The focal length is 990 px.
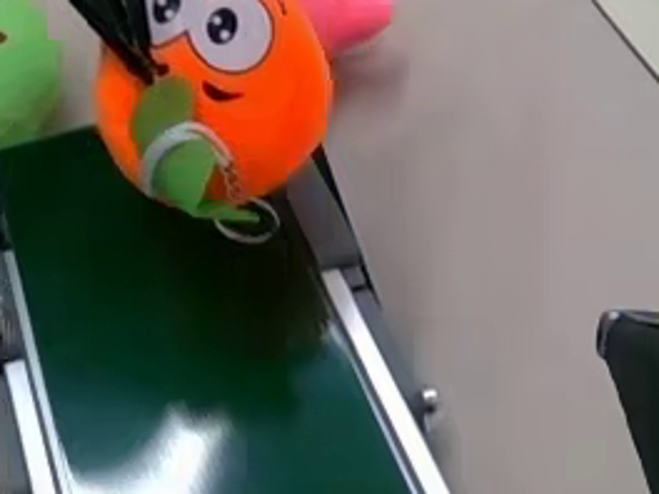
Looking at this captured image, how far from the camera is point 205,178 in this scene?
250 mm

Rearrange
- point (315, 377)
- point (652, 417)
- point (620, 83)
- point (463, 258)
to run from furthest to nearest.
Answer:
point (620, 83) > point (463, 258) > point (315, 377) > point (652, 417)

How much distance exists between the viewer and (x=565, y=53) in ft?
1.414

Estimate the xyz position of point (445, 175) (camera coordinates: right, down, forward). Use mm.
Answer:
(43, -27, 384)

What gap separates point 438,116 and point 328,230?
0.135 meters

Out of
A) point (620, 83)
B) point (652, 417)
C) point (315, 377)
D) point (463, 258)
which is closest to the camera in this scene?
point (652, 417)

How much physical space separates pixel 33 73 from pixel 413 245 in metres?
0.156

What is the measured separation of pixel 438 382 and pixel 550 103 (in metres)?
0.143

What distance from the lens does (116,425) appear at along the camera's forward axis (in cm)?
24.7

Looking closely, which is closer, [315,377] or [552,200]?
[315,377]

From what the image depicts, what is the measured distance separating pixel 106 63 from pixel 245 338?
0.083 m

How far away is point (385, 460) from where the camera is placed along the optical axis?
0.245m

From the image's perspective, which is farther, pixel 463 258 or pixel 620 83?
pixel 620 83

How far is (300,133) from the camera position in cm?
25.9

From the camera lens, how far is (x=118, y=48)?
0.251 meters

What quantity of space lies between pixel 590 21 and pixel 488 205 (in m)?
0.120

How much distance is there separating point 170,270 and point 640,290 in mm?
169

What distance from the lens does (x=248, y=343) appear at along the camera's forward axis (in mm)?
265

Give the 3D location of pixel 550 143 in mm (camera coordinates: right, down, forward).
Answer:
(85, -40, 397)

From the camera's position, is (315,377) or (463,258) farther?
(463,258)

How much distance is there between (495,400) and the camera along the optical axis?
1.061ft

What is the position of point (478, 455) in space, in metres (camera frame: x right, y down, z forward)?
(0.046, 0.065, 0.313)

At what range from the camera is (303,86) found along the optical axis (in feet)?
0.849
